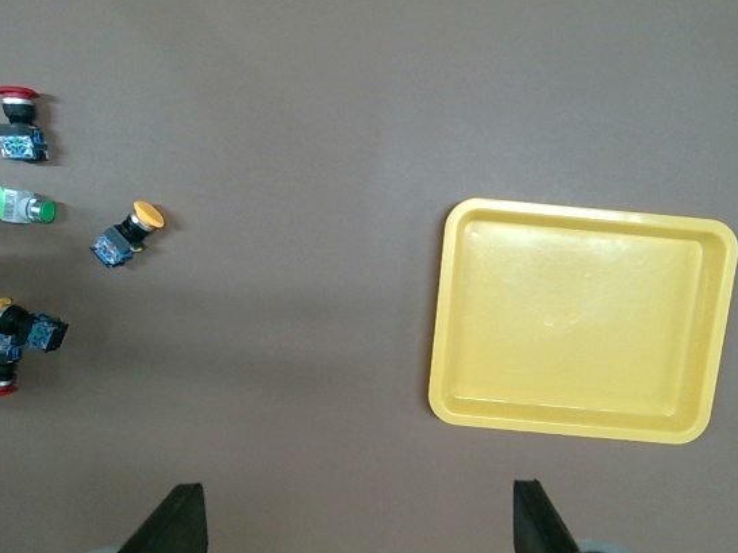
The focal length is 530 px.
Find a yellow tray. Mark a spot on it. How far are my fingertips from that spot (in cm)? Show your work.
Where the fingertips would meet: pixel (360, 491), depth ≈ 16.4 cm
Yellow tray: pixel (583, 319), depth ≈ 62.7 cm
Ahead = object depth - fingertip depth = 62.7 - 16.4 = 46.3 cm
Right of the fingertips ≈ 23.7 cm
Down from the fingertips ≈ -3.7 cm
Total distance = √(ahead² + right² + down²) = √(46.3² + 23.7² + (-3.7)²) = 52.1 cm
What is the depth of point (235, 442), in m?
0.652
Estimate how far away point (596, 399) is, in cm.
63.9
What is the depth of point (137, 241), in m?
0.601
